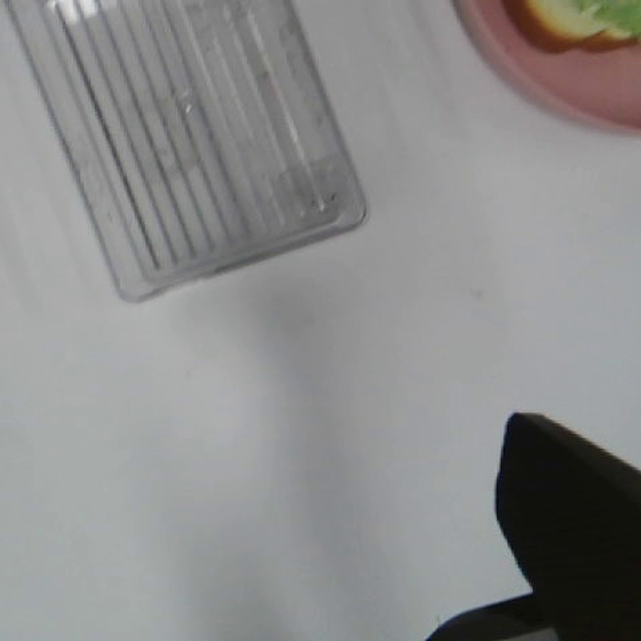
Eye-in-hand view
[request] Project the fingertip-to-pink plate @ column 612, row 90 vector onto the approach axis: how long is it? [centimetres]
[reply] 26.1 cm
[request] In order to align with the pink plate, should the arm translate left or right?
[reply] Right
[request] To have my jaws aim straight at the pink plate, which way in my camera view: up or down?
[reply] Up
